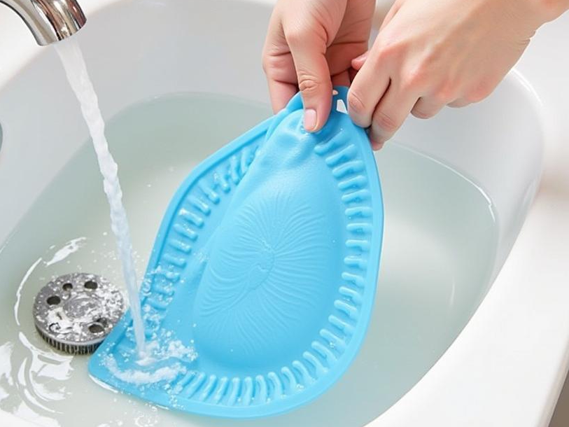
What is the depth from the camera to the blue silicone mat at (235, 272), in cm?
72.1
